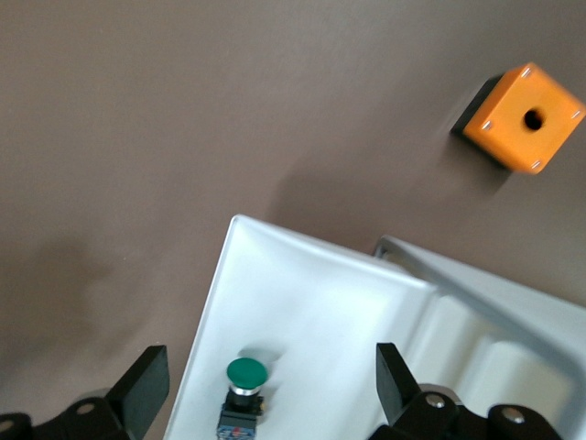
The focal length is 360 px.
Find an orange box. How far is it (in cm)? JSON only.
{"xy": [522, 115], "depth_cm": 33.0}
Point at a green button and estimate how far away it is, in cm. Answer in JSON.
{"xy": [247, 373], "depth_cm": 31.7}
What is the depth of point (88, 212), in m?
0.386
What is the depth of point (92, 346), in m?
0.417
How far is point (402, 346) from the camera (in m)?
0.316
